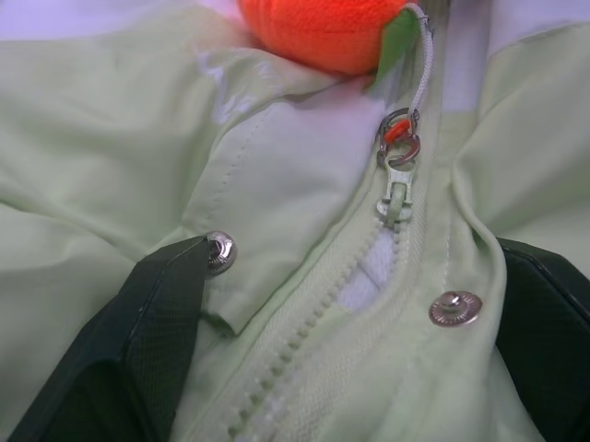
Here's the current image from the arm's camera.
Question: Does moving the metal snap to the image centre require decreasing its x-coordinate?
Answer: yes

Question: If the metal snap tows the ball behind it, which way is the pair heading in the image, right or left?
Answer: right

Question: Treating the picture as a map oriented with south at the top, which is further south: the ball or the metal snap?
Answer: the ball

